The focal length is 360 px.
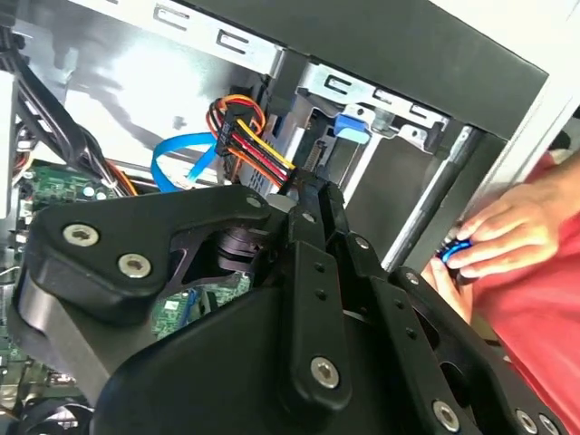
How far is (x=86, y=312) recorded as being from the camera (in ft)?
0.217

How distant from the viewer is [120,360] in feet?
0.204

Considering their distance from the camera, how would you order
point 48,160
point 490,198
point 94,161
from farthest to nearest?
point 490,198, point 48,160, point 94,161

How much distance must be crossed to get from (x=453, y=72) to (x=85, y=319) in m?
0.168

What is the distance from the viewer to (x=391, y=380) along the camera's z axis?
7.4cm

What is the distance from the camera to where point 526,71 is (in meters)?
0.171

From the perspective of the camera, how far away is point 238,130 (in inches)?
6.21

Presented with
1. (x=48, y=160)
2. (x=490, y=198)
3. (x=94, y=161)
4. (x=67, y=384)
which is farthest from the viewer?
(x=490, y=198)

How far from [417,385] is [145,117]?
29.3 cm

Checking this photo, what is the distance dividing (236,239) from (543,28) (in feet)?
1.375

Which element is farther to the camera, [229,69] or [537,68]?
[229,69]

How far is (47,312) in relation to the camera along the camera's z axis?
6.7 centimetres

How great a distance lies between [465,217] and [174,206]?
0.460 m

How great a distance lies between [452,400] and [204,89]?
0.288m

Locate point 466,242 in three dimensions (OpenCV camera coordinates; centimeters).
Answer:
(22.3, 3.3, 44.7)

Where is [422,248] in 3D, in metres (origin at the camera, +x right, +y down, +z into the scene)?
(0.080, 0.020, 0.214)

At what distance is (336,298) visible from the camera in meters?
0.083

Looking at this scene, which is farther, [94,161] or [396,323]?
[94,161]

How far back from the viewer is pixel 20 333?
75mm

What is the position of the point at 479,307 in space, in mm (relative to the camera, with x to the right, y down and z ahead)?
(391, 188, 729)

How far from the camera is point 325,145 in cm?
18.4

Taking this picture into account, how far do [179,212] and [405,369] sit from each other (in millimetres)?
62

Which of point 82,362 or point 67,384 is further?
point 67,384
